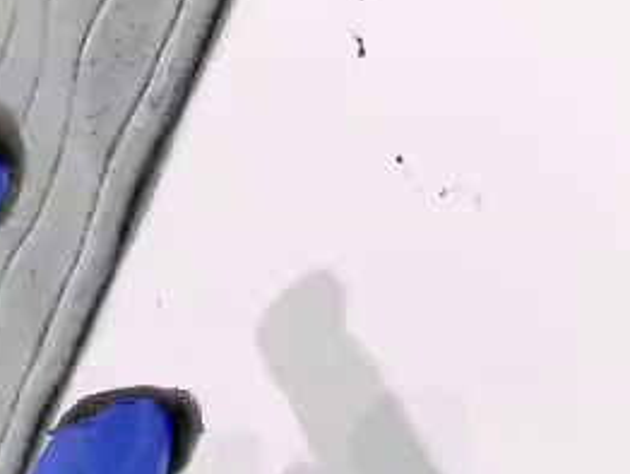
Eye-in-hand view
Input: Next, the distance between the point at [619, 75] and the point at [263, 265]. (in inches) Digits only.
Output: 2.2
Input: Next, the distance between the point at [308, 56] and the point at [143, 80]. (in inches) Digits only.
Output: 1.5
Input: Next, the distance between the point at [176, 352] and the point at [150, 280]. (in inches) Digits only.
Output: 0.6
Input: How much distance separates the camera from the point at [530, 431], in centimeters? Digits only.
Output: 10.7
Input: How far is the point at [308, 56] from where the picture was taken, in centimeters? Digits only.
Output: 14.3
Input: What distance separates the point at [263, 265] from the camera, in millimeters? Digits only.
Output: 143
